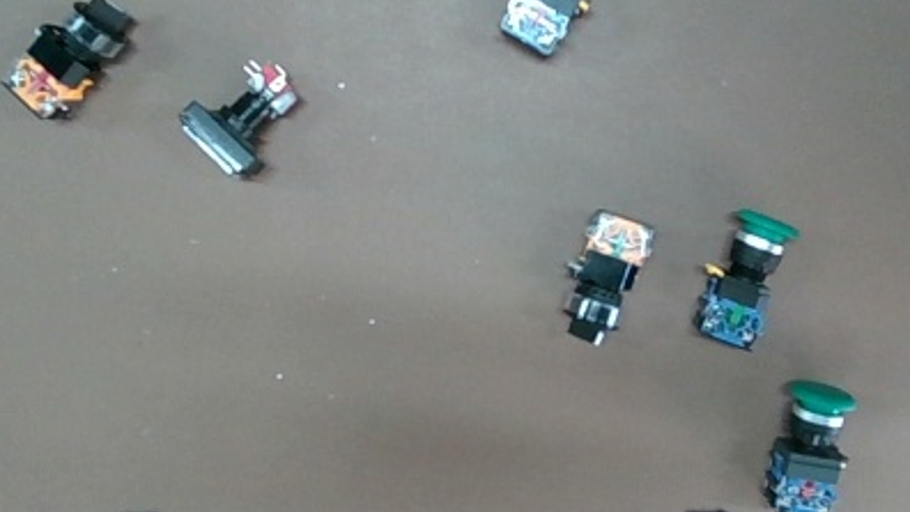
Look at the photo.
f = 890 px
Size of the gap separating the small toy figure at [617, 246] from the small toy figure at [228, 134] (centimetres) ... 18.7
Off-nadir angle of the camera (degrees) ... 7
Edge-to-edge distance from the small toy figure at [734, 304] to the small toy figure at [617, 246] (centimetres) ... 3.8
